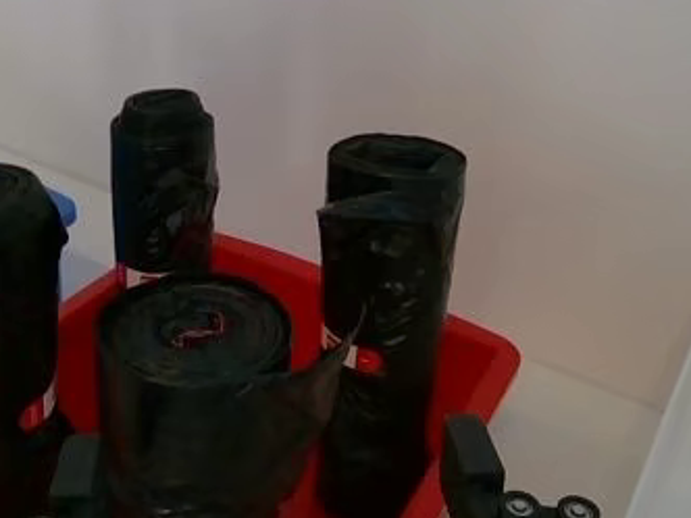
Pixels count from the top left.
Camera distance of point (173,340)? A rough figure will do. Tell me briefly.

The camera is separated from point (173,340) by 19 centimeters.

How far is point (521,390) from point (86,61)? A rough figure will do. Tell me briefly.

Measured in 3D, the distance from point (521,390) to point (86,61) is 35 centimeters.

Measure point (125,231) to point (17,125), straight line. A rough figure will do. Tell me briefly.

The direct distance between point (125,231) and point (17,125) works out to 34 centimeters.

